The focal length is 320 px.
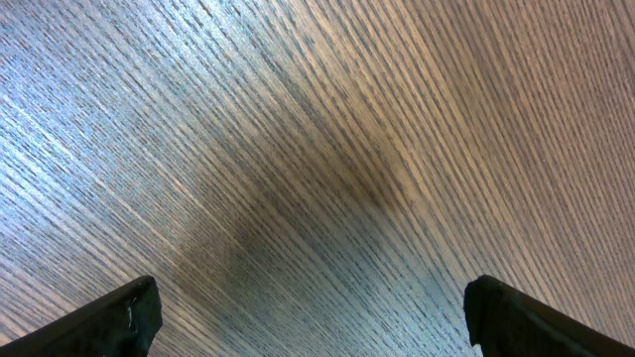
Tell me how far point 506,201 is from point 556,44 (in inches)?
2.29

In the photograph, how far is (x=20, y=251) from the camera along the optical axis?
97 millimetres

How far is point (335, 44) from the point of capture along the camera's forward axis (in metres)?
0.099

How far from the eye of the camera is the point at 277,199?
10.7 cm

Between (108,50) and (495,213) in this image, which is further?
(495,213)

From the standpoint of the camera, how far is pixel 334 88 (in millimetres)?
102

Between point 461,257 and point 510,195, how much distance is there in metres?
0.030

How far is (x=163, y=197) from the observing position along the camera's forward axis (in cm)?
10.1

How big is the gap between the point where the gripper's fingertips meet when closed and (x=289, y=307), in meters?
0.028

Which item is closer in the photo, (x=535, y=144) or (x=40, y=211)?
(x=40, y=211)

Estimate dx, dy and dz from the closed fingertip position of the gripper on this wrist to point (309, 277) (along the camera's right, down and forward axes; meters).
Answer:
(-0.003, 0.002, 0.021)

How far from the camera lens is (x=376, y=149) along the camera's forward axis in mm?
109

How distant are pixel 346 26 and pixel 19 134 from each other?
0.099 meters

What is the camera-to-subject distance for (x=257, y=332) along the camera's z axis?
118mm

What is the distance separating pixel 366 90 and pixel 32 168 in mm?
102

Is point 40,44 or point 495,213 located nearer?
point 40,44

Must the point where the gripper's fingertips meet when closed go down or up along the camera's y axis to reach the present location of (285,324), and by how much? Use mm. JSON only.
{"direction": "down", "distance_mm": 20}

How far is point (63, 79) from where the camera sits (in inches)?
3.49

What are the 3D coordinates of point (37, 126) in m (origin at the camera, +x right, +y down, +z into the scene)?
(-0.080, -0.015, 0.090)

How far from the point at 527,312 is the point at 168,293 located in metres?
0.105

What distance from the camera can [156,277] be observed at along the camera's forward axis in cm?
10.6

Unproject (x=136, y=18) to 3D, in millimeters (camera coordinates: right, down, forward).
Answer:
(-51, -45, 88)

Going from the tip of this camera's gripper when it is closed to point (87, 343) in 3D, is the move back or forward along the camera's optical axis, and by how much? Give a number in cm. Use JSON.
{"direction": "back", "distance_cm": 2.9}

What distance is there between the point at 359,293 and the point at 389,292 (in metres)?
0.012

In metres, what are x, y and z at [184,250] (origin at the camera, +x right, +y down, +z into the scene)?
(-0.045, 0.023, 0.106)
